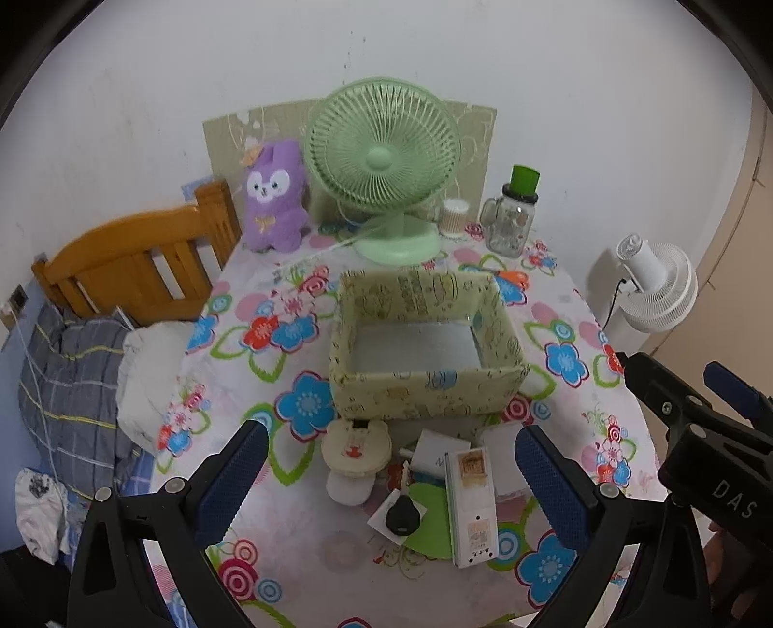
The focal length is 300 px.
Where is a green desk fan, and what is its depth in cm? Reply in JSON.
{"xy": [382, 142], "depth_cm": 31.9}
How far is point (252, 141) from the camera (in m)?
0.459
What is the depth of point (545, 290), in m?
0.505
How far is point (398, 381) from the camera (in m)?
0.264
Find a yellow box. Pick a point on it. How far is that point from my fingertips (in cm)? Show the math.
Where the fingertips would meet: at (389, 415), depth ~ 13.1 cm
Yellow box: at (406, 295), depth ~ 38.4 cm
Forward = object depth - fingertip depth = 38.4 - 13.1 = 25.3 cm
Right of the fingertips ~ 2.2 cm
Down from the fingertips ~ -9.0 cm
Total distance = sqrt(forward**2 + right**2 + down**2) = sqrt(25.3**2 + 2.2**2 + (-9.0)**2) = 26.9 cm
